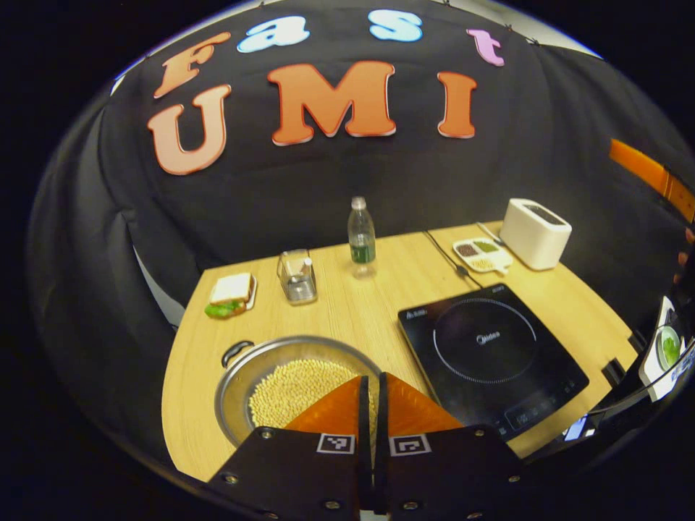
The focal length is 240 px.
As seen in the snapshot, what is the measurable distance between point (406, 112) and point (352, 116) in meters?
0.155

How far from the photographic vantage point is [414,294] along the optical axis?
18.48 inches

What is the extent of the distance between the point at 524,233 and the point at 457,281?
0.247 meters

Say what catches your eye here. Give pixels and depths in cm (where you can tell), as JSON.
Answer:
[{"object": "black induction cooktop", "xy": [489, 354], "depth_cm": 26.2}, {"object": "dark loop handle", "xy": [235, 351]}, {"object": "white toaster", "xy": [535, 233], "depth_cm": 42.1}, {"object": "sandwich", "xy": [229, 294], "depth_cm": 47.8}, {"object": "cord", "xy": [445, 257]}, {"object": "water bottle", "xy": [361, 231]}]

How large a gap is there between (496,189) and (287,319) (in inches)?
34.42

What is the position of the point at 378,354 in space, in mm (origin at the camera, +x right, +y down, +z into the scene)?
(50, 178, 355)

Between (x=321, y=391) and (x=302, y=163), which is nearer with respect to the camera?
(x=321, y=391)

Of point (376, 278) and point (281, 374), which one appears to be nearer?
point (281, 374)

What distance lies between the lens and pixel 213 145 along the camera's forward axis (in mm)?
515

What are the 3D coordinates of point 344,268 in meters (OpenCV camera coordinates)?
(-0.009, 0.022, 0.592)

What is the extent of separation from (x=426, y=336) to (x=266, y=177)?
0.629m

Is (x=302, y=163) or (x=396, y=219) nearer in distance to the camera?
(x=302, y=163)

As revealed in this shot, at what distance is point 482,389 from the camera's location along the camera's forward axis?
22.0 cm

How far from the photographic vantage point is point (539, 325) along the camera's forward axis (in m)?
0.275

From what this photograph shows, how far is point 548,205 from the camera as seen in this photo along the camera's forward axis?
0.587m

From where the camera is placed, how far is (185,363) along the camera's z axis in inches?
14.72

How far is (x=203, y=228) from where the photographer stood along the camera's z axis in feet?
2.311

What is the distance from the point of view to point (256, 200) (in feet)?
2.197
